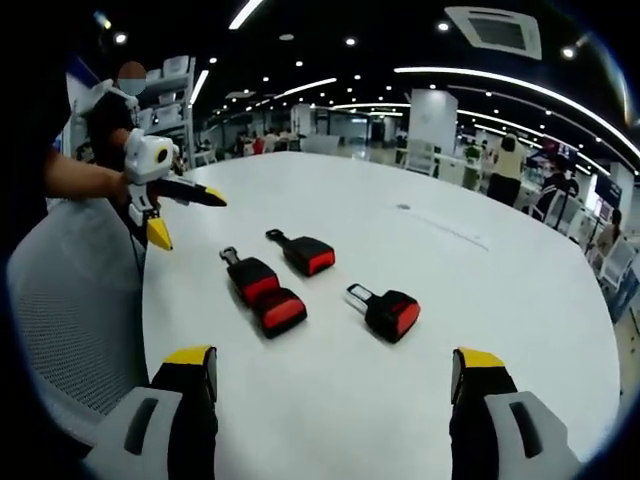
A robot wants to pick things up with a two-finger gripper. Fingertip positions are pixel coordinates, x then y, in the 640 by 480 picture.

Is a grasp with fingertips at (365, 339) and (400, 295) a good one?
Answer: Yes

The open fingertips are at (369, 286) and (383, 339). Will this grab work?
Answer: No

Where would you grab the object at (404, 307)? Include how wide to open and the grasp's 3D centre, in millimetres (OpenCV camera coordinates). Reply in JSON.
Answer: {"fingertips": [[379, 290], [397, 348]], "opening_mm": 89, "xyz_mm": [69, 78, 226]}

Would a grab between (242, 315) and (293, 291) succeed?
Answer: Yes

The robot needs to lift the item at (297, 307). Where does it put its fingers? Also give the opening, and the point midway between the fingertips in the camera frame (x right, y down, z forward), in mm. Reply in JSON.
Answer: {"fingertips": [[236, 307], [285, 284]], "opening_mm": 71, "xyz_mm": [-81, 60, 250]}

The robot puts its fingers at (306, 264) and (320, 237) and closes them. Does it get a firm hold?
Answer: No

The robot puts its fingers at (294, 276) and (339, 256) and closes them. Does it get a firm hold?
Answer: Yes

